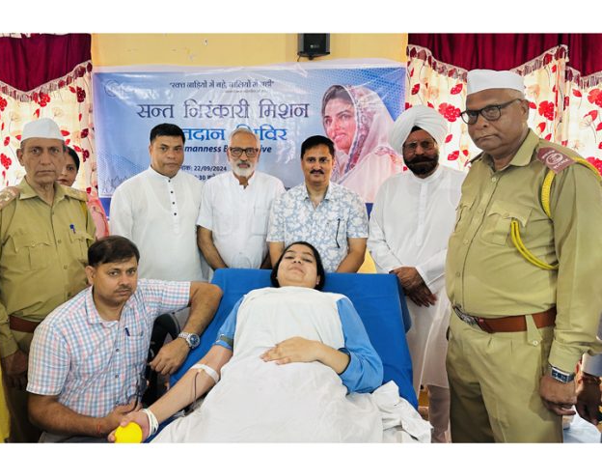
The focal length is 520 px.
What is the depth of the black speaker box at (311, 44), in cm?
402.0
